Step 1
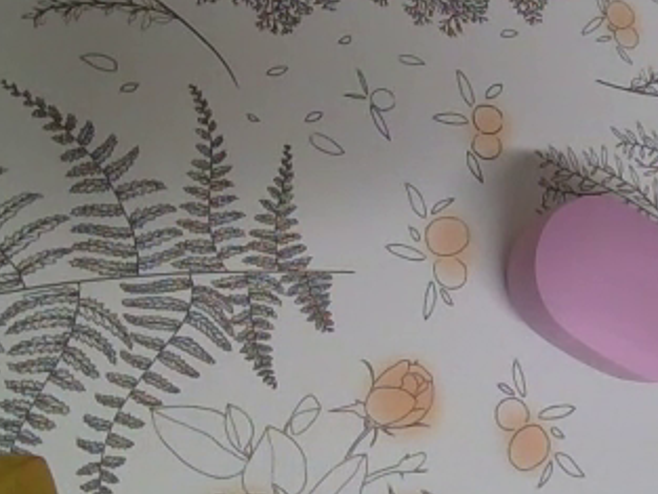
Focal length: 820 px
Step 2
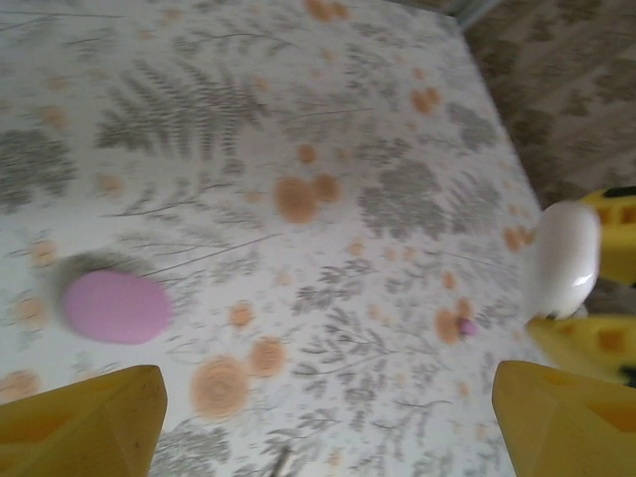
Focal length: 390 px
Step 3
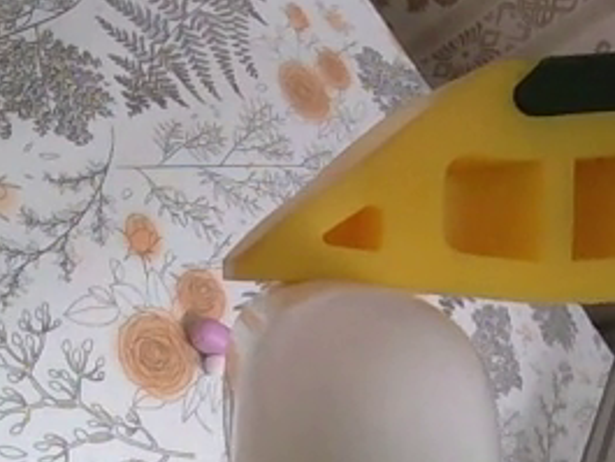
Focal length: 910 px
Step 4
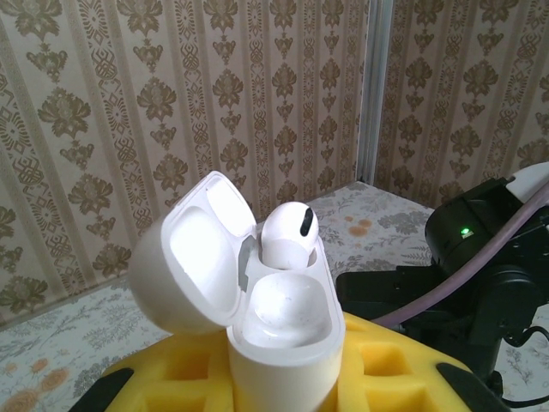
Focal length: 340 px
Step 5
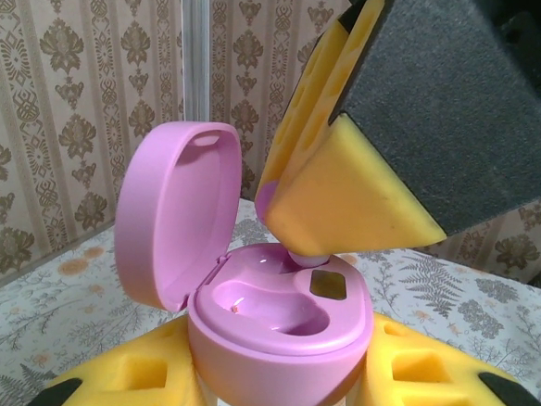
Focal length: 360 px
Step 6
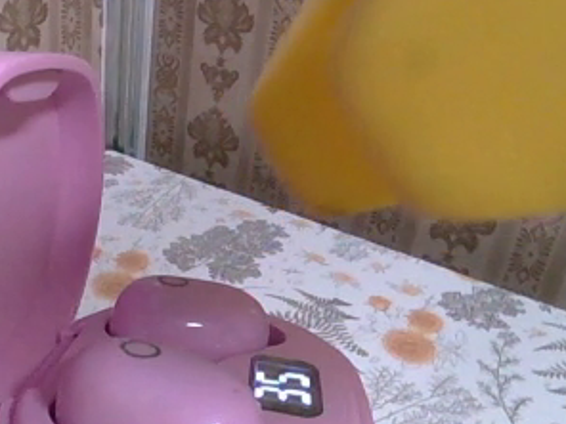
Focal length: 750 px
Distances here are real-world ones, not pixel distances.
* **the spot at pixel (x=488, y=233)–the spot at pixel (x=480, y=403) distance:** 23.7 cm.
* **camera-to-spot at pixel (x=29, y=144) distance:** 9.4 cm.
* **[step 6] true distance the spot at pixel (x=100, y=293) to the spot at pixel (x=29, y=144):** 51.8 cm.
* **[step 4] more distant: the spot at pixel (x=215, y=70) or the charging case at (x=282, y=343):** The spot at pixel (x=215, y=70).
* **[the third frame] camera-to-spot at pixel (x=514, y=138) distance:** 9.3 cm.
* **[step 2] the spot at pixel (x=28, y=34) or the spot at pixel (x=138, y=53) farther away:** The spot at pixel (x=138, y=53).
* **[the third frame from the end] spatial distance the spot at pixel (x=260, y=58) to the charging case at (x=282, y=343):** 69.1 cm.
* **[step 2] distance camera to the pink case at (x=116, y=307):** 22.9 cm.
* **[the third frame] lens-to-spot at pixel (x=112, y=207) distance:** 40.9 cm.
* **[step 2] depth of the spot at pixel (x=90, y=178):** 26.6 cm.
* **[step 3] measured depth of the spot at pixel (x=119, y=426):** 36.4 cm.
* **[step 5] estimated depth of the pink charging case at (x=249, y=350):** 6.1 cm.
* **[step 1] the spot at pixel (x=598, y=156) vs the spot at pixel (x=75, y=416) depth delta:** 3.9 cm.
